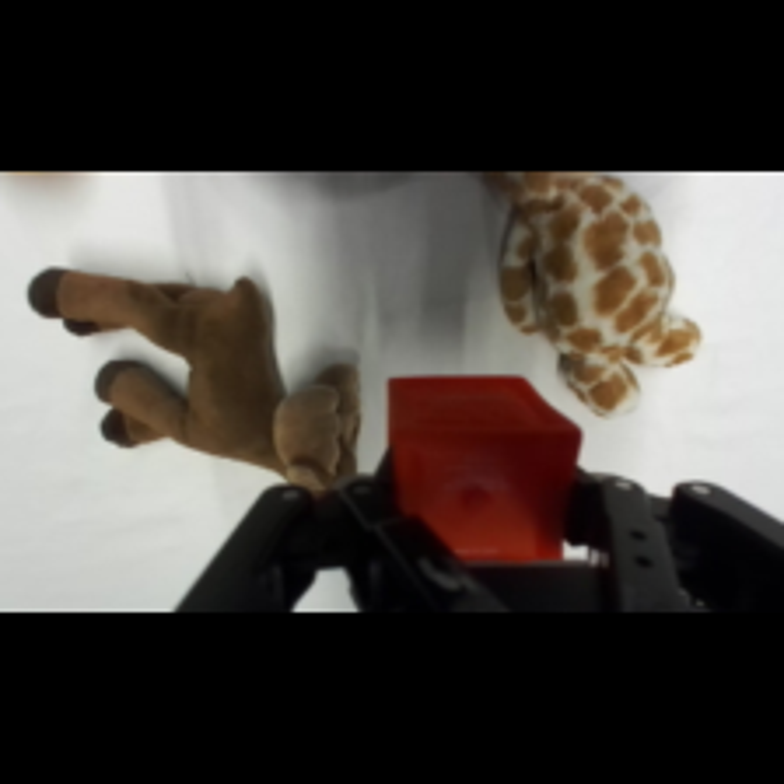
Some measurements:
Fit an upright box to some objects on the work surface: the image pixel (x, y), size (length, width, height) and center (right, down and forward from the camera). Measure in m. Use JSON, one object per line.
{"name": "giraffe plush toy", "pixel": [582, 264], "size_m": [0.168, 0.097, 0.061], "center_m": [0.125, -0.069, 0.263]}
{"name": "brown plush toy", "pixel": [236, 404], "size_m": [0.185, 0.117, 0.067], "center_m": [-0.112, -0.011, 0.270]}

